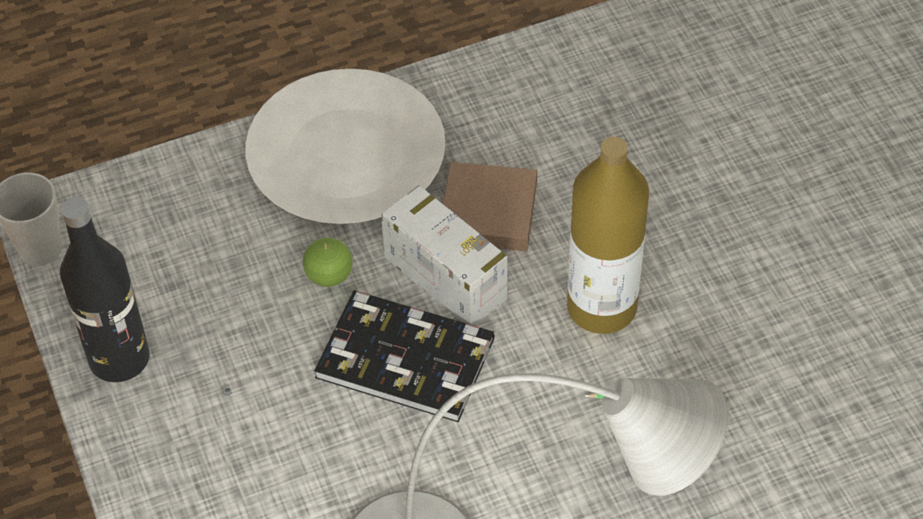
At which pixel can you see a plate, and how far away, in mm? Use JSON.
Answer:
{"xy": [344, 145], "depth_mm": 2527}

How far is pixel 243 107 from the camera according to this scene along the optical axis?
341.7 cm

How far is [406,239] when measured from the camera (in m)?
2.337

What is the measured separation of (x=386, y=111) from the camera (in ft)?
8.386

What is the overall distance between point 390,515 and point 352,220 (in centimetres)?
42.5

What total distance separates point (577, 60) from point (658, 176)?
0.746ft

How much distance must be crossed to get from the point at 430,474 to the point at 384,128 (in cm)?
53.1

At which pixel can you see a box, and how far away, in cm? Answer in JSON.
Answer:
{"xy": [493, 201], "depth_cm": 243.7}

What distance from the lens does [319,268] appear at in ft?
7.726

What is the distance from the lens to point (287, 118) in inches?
100.26

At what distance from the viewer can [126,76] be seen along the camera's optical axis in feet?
11.368

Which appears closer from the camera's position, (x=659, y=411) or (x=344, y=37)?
(x=659, y=411)

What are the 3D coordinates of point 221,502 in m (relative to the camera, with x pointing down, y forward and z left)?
(0.284, 2.218, 0.281)

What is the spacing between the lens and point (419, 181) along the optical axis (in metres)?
2.472

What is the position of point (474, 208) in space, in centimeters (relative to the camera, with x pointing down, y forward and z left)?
(-6.5, 243.1, -1.6)

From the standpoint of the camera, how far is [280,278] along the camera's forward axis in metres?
2.405

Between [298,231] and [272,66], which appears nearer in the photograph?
[298,231]

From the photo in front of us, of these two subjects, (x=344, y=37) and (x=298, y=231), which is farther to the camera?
(x=344, y=37)

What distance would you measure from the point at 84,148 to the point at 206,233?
991mm
